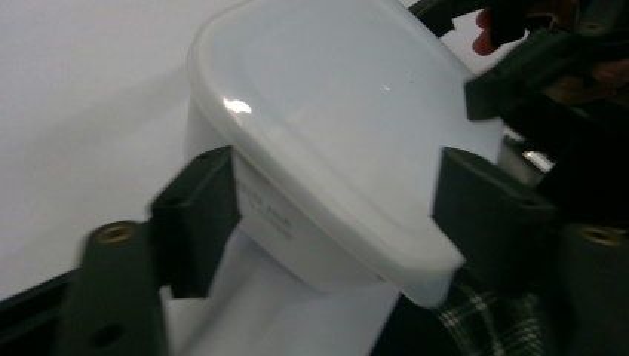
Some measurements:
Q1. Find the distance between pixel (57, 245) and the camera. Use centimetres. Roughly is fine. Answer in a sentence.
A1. Its depth is about 12 centimetres.

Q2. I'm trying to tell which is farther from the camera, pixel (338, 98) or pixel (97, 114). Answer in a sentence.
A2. Pixel (97, 114) is the farther one.

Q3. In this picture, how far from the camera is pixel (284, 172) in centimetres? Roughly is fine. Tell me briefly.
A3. Maybe 9 centimetres.

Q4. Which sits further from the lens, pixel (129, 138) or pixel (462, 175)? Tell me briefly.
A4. Pixel (129, 138).

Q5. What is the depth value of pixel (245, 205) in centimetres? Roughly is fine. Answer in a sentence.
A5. The camera is 12 centimetres from pixel (245, 205).

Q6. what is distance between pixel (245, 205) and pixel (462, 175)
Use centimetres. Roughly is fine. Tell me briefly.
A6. Close to 8 centimetres.

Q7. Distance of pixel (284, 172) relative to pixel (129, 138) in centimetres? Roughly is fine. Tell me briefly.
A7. About 10 centimetres, straight-line.

